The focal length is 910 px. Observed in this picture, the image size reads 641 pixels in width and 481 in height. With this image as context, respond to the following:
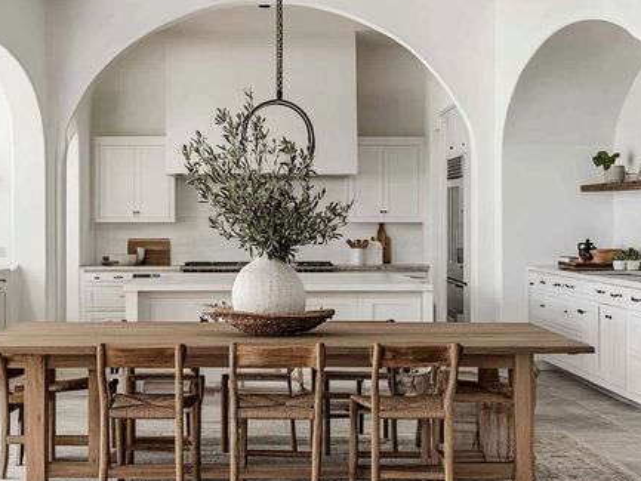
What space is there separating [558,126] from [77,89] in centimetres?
428

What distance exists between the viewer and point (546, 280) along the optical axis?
7697 millimetres

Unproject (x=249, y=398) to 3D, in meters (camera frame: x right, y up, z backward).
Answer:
(-0.33, -0.72, -4.15)

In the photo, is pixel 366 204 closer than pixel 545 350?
No

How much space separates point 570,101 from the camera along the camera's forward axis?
25.6ft

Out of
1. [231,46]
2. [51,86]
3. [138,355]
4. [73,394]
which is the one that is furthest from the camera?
[231,46]

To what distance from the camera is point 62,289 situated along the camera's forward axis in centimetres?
865

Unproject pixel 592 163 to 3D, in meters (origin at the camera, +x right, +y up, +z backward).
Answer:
(2.40, 0.68, -8.15)

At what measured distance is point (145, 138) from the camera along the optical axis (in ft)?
34.5

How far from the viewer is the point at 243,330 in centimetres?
442

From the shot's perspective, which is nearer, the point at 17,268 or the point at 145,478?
the point at 145,478

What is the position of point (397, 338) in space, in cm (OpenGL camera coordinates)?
(37, -47, -439)

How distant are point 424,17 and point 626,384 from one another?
378cm

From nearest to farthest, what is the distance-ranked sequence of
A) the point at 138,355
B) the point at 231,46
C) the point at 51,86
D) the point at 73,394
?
the point at 138,355, the point at 73,394, the point at 51,86, the point at 231,46

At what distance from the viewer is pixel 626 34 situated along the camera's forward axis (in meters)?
7.03

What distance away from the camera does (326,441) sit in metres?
5.02

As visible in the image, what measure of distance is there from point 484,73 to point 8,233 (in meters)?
5.22

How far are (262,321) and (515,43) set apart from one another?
172 inches

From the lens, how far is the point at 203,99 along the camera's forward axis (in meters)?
10.1

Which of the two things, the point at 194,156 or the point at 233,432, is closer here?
the point at 233,432

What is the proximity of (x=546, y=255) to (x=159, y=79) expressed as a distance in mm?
5259

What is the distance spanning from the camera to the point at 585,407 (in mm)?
6451

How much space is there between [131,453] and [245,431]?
67 cm
